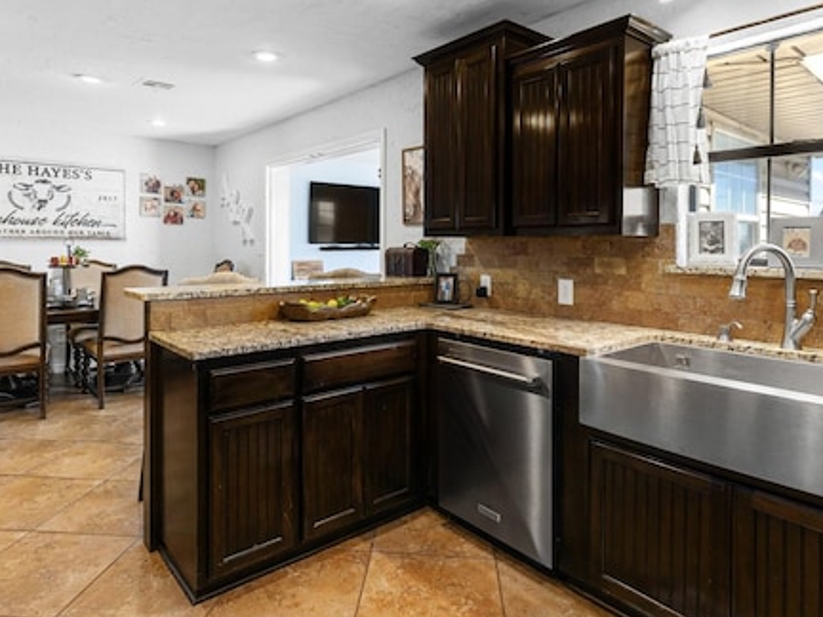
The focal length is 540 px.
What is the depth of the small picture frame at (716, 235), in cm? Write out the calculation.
Edge pixels: (713, 211), (713, 266)
Real span ≈ 22.7 cm
Apparent span = 266 - 211 = 55 px
Distance = focal length · real span / apparent span = 540 · 22.7 / 55 = 222.9 cm
